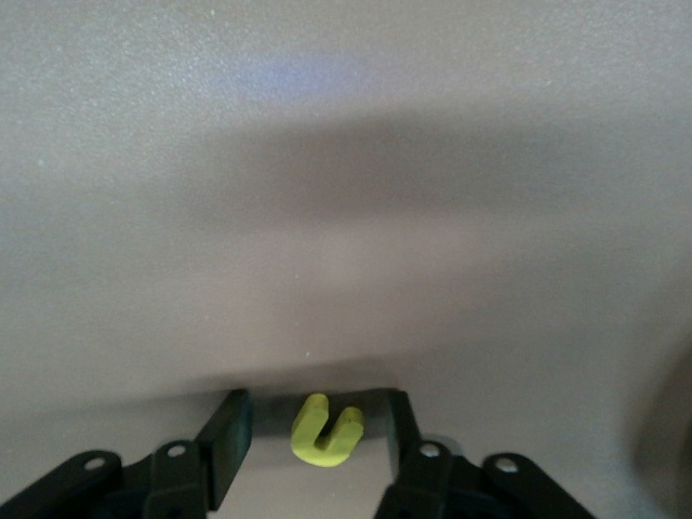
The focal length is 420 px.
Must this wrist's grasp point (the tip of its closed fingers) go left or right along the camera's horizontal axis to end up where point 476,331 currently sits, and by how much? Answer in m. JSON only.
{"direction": "right", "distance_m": 0.056}

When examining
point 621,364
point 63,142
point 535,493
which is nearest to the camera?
point 535,493

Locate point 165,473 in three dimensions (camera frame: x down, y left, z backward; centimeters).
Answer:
(5.4, 4.6, -10.5)

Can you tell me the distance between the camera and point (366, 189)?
131 mm

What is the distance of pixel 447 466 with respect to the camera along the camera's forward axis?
10.8 centimetres

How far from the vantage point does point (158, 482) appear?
0.101 m

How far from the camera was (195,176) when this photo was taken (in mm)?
127

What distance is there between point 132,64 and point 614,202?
6.03 inches

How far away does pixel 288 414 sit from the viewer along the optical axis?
15.4 centimetres

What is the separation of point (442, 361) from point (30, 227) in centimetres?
14.3

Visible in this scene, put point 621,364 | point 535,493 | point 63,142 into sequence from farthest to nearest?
point 621,364
point 63,142
point 535,493

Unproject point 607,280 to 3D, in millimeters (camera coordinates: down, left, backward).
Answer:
(7, -89, -143)

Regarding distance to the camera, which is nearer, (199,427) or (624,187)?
(624,187)

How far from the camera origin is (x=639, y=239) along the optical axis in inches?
5.49

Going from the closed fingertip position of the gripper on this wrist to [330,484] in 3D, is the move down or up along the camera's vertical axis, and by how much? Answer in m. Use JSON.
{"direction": "down", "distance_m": 0.029}

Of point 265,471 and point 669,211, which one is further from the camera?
point 265,471

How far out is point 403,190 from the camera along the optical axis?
131 millimetres

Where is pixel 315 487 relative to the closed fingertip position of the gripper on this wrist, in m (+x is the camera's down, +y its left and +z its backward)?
(0.030, 0.003, -0.002)

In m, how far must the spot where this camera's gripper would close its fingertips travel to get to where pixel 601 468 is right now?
0.116

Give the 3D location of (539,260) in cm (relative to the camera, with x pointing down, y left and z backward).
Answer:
(0.0, -6.4, -14.0)

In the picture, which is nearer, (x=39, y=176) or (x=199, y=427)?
(x=39, y=176)

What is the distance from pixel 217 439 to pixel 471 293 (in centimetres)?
9.3

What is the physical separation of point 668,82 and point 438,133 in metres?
0.071

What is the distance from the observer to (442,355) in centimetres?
15.0

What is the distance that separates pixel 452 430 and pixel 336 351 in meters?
0.057

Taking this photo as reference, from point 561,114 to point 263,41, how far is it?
91 millimetres

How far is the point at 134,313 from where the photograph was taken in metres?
0.140
